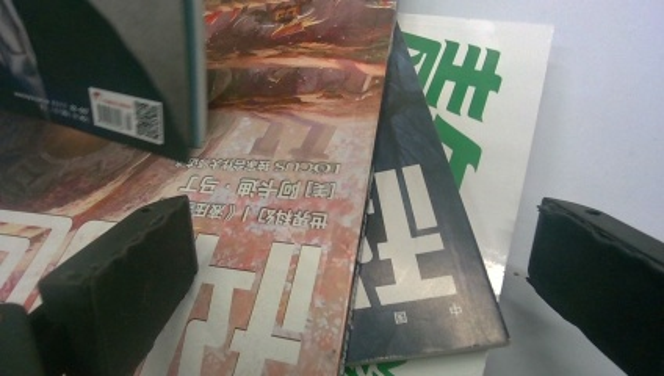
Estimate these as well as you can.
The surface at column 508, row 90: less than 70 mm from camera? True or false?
False.
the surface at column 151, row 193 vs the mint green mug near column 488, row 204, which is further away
I can't spot any mint green mug.
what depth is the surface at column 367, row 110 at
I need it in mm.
114 mm.
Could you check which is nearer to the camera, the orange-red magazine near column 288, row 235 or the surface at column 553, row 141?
The orange-red magazine near column 288, row 235.
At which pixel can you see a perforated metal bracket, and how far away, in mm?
I can't spot any perforated metal bracket.
